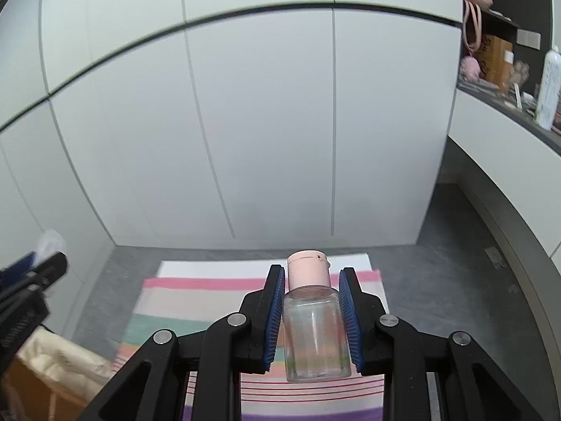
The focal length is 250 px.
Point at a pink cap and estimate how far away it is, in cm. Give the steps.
Position in the image: (309, 267)
Edges: (288, 271), (329, 267)
Span in the image = √((329 − 288)² + (271 − 267)²) = 41 px
Real span ≈ 2.0 cm
Depth = focal length × real span / span in the image = 250 × 2.0 / 41 = 12.2 cm
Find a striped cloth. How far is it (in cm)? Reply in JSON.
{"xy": [280, 408], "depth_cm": 31.8}
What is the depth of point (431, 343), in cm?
6.5
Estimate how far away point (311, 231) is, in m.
1.110
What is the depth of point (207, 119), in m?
0.764
